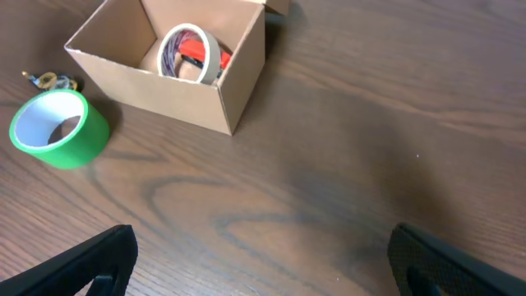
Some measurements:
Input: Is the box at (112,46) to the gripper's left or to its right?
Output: I'd say left.
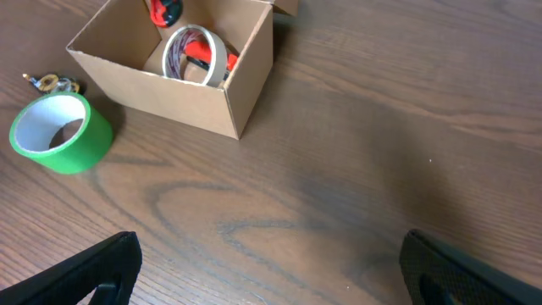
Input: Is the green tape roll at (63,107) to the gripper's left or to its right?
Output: I'd say left.
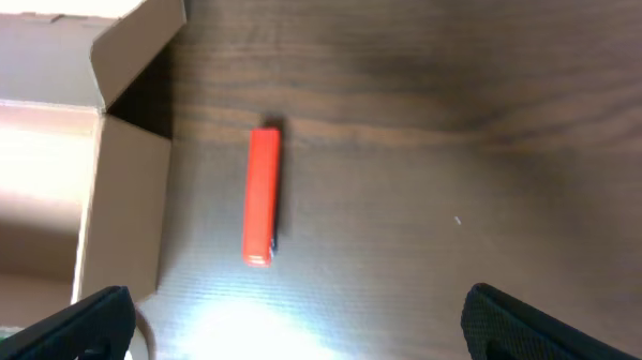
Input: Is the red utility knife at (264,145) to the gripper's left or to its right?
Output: I'd say left.
